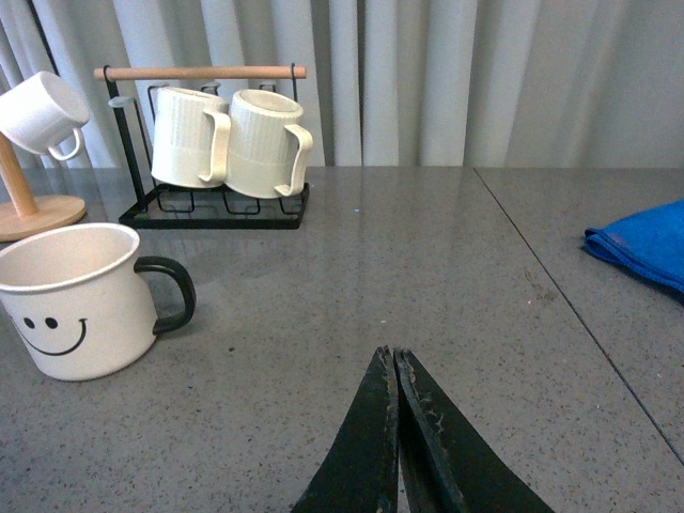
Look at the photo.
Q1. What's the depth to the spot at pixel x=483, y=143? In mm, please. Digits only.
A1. 724

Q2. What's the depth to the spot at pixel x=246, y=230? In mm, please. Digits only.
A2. 519

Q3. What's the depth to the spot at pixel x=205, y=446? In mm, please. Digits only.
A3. 261

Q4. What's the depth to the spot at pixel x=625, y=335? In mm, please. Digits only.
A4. 345

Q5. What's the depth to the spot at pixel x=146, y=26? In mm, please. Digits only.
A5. 626

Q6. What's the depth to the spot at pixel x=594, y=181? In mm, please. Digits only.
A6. 662

